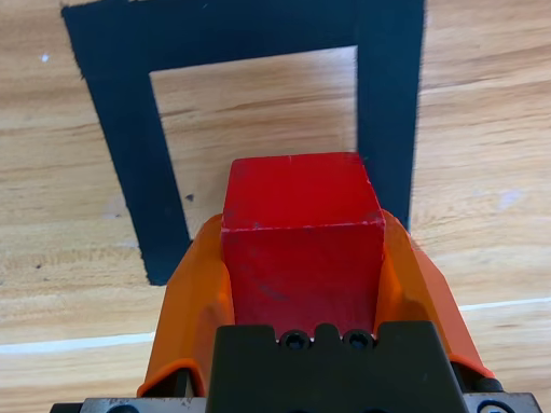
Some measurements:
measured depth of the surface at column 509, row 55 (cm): 12.7
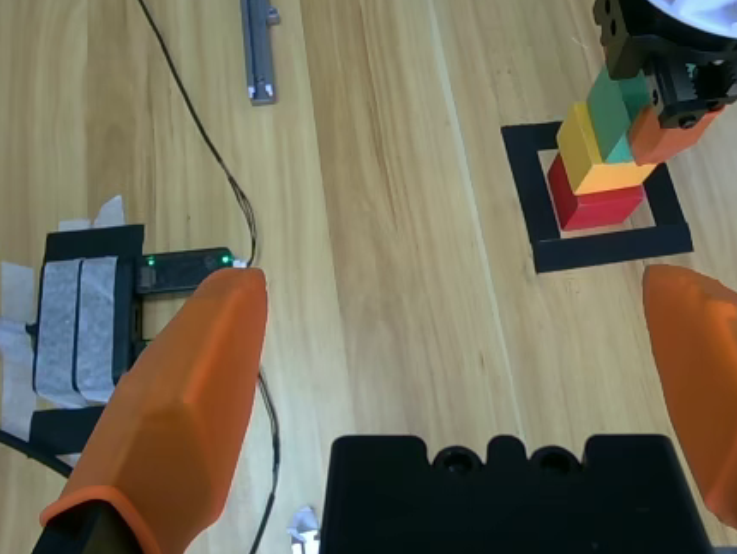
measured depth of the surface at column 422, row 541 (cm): 7.1
